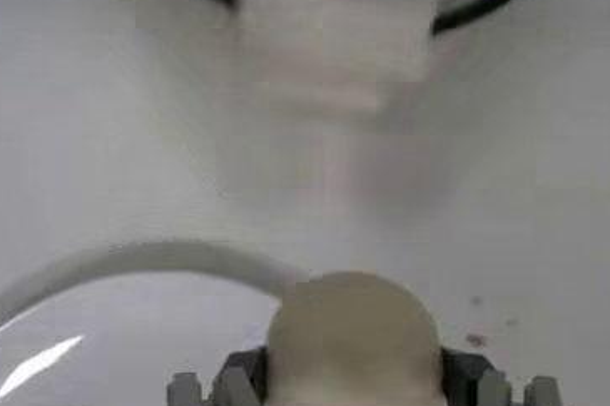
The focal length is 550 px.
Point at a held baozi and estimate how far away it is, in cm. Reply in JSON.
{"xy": [353, 336], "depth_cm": 21.2}
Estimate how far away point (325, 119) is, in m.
0.425
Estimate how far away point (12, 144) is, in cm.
38.0
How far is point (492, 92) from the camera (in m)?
0.456
